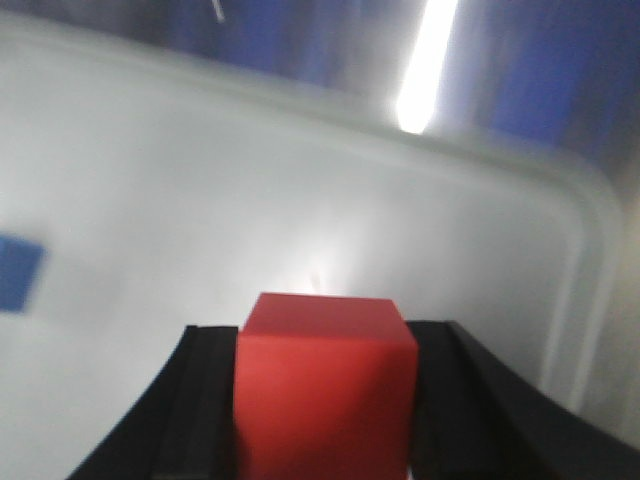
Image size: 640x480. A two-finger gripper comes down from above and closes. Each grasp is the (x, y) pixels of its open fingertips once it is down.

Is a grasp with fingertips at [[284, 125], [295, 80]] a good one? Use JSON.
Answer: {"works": true}

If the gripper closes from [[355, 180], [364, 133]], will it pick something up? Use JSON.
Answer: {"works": false, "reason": "misses"}

